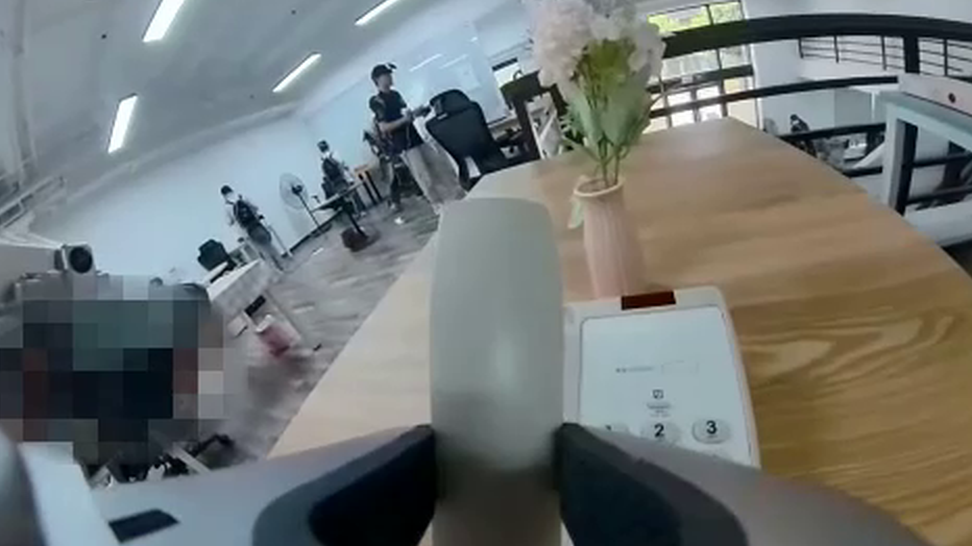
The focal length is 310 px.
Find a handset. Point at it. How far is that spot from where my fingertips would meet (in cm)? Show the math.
Where the fingertips would meet: pixel (480, 423), depth ≈ 10.7 cm
Handset: pixel (497, 355), depth ≈ 9.5 cm
Ahead = object depth − fingertip depth = 9.5 − 10.7 = -1.2 cm
Right of the fingertips ≈ 0.6 cm
Down from the fingertips ≈ -2.9 cm
Distance = √(ahead² + right² + down²) = √((-1.2)² + 0.6² + (-2.9)²) = 3.2 cm
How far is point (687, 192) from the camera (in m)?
0.463
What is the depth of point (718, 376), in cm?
16.2
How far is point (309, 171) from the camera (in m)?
5.269
